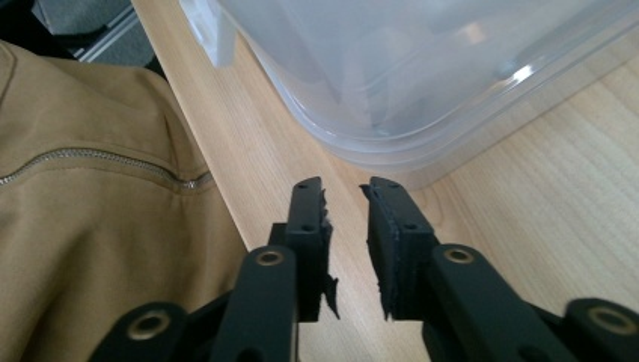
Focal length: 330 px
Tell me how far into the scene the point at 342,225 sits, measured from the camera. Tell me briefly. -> It's about 21.1cm away.
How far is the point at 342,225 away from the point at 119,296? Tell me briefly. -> Somewhere around 14.6cm.
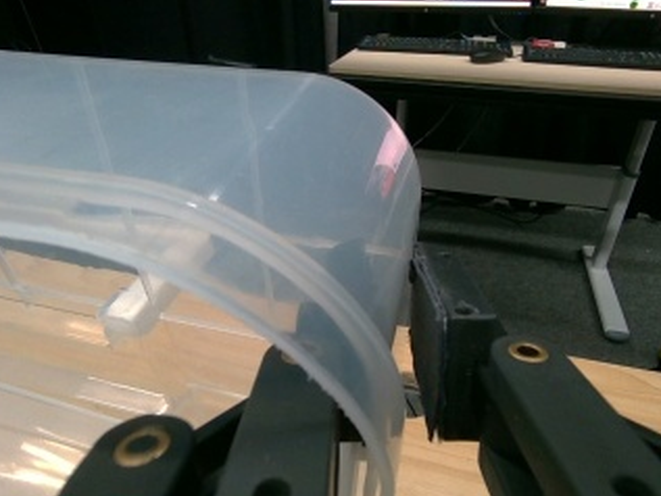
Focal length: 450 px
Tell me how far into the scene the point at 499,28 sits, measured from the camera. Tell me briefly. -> It's about 144.4cm away.
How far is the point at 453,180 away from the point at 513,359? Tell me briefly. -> Somewhere around 165.6cm.
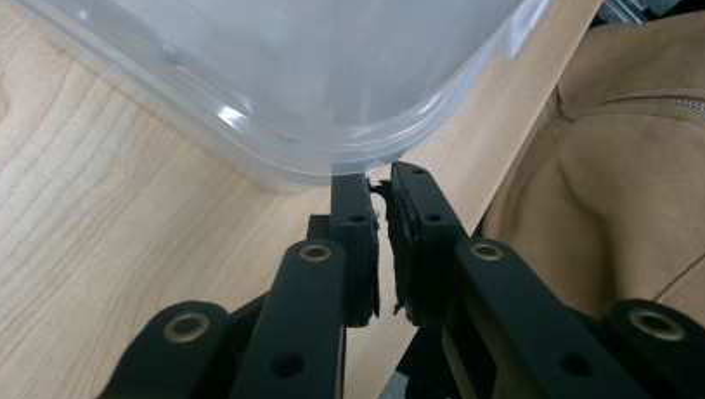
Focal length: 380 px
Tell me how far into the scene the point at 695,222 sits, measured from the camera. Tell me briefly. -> It's about 20.5cm away.
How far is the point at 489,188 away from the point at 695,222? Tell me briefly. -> Somewhere around 10.8cm.
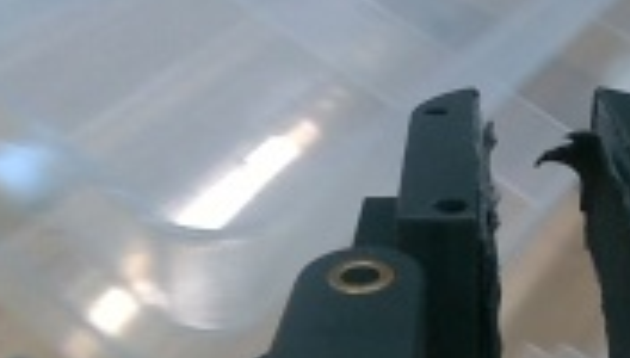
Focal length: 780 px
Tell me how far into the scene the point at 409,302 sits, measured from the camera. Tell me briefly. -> It's about 7.1cm away.
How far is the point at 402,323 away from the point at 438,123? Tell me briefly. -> Somewhere around 4.1cm.
